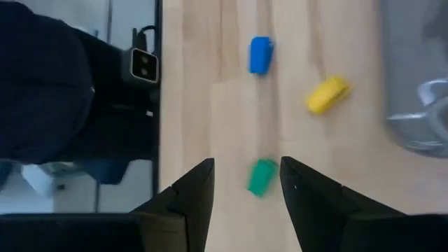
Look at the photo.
Q: How deep is the green stapler at pixel (262, 174) relative to the fingertips, in the gripper's pointing direction?
A: 0.097m B: 0.366m C: 0.188m D: 0.711m
A: A
Q: In the end effector frame, what up/down move lines me up with the green stapler at pixel (262, 174)?
A: down: 0.066m B: up: 0.066m
A: A
Q: How far does the green stapler at pixel (262, 174) sit to either side of the jaws?
A: right: 0.026m B: left: 0.026m
A: A
